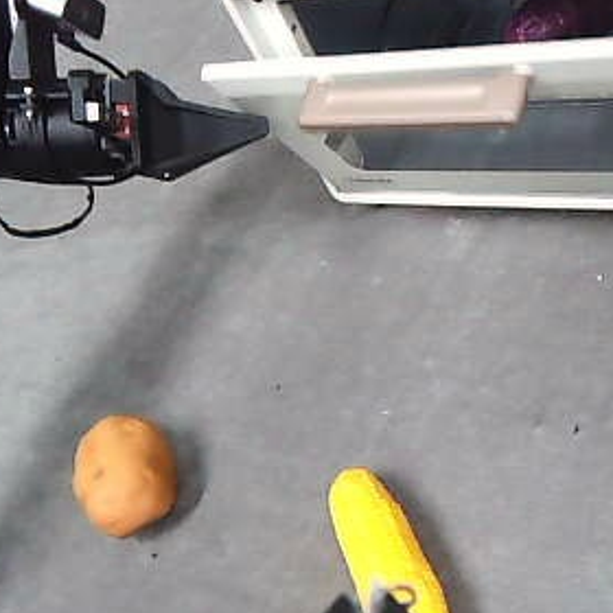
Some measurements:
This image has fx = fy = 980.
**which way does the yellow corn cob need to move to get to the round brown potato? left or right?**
left

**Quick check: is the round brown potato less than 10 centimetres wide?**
yes

